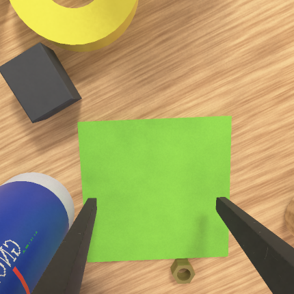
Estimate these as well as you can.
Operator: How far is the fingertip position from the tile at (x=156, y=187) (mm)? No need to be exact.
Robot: approx. 19 mm
